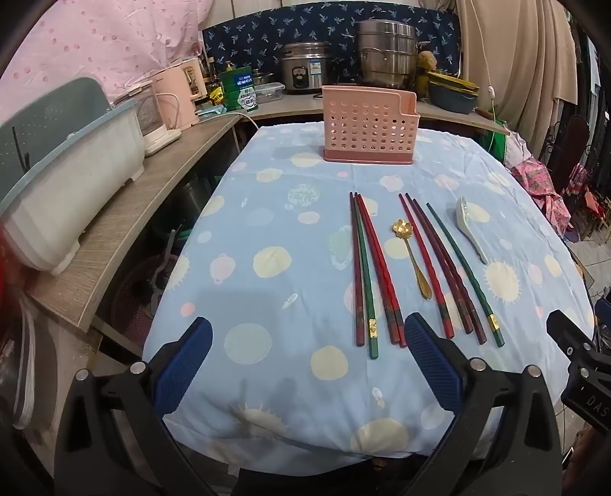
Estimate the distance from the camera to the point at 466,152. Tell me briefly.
47.3 cm or so.
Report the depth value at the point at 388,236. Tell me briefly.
It's roughly 29.3 cm from the lens.
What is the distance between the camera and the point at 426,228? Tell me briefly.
Close to 29.4 cm.
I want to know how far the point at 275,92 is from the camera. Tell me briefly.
Roughly 82.2 cm.
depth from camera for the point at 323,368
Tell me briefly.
Roughly 18.9 cm from the viewpoint.
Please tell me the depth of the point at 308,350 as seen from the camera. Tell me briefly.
Maybe 20.2 cm.
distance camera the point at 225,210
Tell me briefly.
Looks like 35.7 cm.
